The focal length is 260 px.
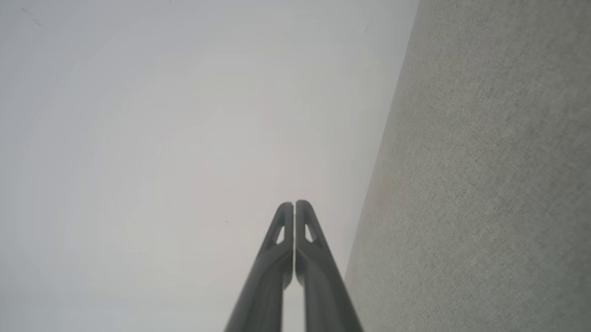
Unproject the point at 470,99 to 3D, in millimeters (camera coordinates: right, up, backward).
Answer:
(132, 50, -197)

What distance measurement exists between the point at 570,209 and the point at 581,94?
55 mm

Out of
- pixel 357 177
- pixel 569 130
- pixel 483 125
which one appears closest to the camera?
pixel 569 130

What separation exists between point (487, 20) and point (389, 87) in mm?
353

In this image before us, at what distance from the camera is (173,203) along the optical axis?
0.67 meters

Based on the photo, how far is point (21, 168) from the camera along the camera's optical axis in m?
0.58

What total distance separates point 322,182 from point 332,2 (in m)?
0.39

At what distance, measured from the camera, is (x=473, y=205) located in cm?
19.2

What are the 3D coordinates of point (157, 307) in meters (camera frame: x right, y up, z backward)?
(-0.483, -0.495, -0.896)

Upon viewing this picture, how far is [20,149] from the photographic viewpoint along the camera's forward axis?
0.56m

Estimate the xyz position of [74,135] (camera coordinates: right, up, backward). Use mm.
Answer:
(-486, 68, -551)

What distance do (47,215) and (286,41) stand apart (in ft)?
2.50

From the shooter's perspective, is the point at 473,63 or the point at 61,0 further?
the point at 61,0

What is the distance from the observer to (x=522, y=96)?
0.494 ft

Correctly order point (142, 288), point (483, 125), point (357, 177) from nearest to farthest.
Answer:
point (483, 125) → point (357, 177) → point (142, 288)

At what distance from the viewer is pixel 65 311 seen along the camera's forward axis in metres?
0.84

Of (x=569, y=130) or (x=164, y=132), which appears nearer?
(x=569, y=130)

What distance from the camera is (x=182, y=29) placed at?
457mm

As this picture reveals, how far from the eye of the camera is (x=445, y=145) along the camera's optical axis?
0.23m

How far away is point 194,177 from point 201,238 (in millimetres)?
208

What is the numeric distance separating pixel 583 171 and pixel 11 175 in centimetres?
94.9

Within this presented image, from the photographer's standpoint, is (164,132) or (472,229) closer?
(472,229)

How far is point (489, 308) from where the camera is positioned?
176 millimetres
